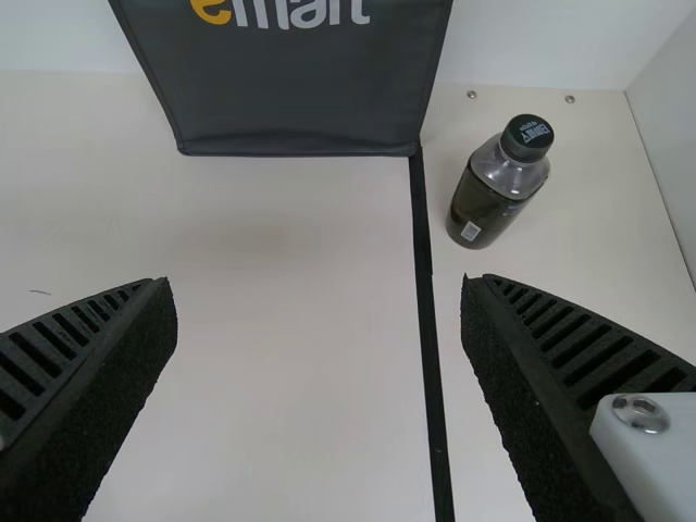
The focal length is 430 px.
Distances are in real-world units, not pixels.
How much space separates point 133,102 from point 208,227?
0.732 ft

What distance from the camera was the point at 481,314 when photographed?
0.330 feet

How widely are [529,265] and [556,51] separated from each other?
0.293 metres

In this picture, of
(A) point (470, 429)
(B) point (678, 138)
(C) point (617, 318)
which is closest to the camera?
(A) point (470, 429)

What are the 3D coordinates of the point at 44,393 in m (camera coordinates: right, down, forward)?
(-0.051, 0.022, 0.071)

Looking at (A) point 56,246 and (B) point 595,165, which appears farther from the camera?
(B) point 595,165

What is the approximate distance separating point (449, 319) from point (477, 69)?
351mm

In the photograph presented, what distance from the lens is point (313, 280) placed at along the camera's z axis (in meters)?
0.464

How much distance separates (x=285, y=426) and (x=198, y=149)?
33.8 centimetres

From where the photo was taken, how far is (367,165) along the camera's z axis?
53.1 centimetres

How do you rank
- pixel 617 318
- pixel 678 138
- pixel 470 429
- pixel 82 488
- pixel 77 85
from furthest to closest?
pixel 77 85
pixel 678 138
pixel 617 318
pixel 470 429
pixel 82 488

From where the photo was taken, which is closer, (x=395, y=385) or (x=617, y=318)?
(x=395, y=385)

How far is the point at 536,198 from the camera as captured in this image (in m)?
0.522

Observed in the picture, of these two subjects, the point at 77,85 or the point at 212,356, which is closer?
the point at 212,356

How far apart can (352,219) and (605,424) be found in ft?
1.455

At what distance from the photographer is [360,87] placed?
43.6 cm

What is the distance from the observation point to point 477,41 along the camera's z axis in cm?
53.7

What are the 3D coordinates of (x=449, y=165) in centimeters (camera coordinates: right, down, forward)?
(12.7, -11.9, 53.7)

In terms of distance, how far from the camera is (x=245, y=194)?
0.506 meters

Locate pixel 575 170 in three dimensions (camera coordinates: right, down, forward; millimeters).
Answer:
(291, -116, 544)

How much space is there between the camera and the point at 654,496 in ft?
0.174

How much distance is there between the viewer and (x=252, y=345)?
16.96 inches

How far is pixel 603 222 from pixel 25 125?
728 millimetres
